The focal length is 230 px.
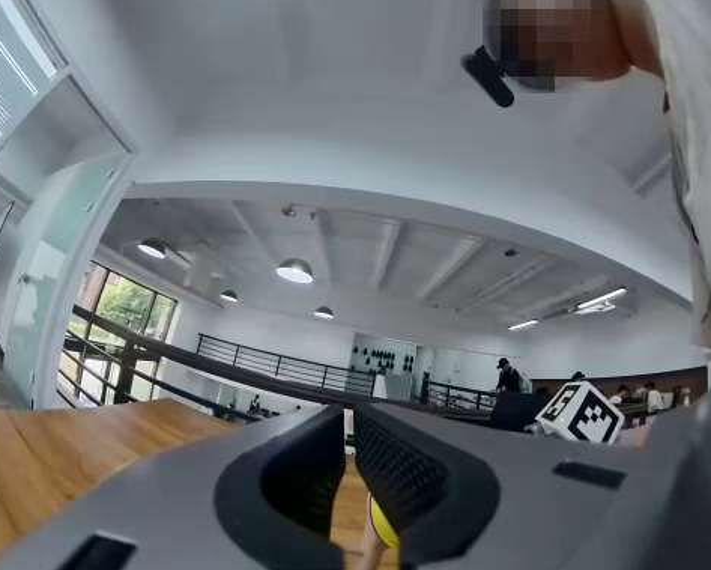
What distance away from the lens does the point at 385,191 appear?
1.394 metres

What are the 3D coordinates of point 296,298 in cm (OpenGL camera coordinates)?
(-191.5, -44.6, -723.9)

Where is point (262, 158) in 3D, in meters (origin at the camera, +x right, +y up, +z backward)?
(-0.704, 0.973, -1.524)

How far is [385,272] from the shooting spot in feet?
20.435

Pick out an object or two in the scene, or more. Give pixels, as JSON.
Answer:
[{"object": "yellow cup", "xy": [379, 519]}]

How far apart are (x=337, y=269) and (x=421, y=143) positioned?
16.366 feet

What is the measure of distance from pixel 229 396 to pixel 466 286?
8.511 meters

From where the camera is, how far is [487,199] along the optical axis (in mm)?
1415

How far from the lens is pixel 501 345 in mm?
6938

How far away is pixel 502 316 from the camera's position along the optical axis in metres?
6.654

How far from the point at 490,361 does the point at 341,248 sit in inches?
245.33

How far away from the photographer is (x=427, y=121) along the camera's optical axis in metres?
1.706

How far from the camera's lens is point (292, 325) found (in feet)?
23.783

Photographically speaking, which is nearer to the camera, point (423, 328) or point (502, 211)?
point (502, 211)

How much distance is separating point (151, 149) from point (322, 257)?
4.379 metres

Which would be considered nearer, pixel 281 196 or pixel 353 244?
pixel 281 196

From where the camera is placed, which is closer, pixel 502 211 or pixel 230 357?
pixel 502 211

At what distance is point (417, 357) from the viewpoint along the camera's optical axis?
7.610 m
